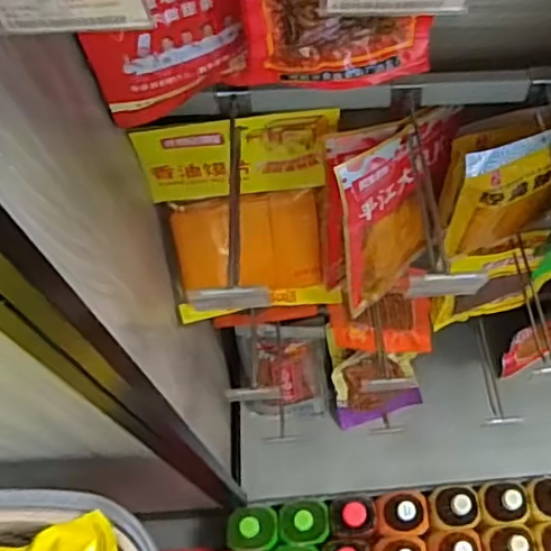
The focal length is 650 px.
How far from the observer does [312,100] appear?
63.2 centimetres

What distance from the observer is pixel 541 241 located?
836mm

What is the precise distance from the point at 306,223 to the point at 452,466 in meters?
0.73

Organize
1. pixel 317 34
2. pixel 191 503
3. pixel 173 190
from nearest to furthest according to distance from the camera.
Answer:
pixel 317 34 → pixel 173 190 → pixel 191 503

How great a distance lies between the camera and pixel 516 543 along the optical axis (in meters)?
1.09

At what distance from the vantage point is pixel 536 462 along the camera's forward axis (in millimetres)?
1278

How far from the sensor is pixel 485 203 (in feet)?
2.23

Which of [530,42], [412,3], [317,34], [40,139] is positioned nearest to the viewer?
[412,3]

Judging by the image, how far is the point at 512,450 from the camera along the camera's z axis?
4.202ft

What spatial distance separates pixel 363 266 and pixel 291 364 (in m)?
0.53

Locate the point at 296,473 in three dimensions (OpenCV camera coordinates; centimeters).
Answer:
(4.4, 38.4, 127.9)

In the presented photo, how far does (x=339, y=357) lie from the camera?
3.866 feet

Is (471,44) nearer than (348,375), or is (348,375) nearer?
(471,44)

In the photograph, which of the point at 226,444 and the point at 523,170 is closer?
the point at 523,170

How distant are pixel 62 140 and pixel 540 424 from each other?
1.12 meters

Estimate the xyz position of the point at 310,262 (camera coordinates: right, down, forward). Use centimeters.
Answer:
(4.5, -1.7, 81.2)

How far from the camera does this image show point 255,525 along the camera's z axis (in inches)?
45.88

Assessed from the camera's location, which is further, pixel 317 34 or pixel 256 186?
pixel 256 186

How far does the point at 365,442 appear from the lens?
1.26m

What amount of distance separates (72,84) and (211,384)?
0.67m

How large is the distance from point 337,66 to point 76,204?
0.23 m

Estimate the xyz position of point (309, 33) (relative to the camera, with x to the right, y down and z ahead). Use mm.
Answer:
(26, -186, 496)

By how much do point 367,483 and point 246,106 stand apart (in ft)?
2.82
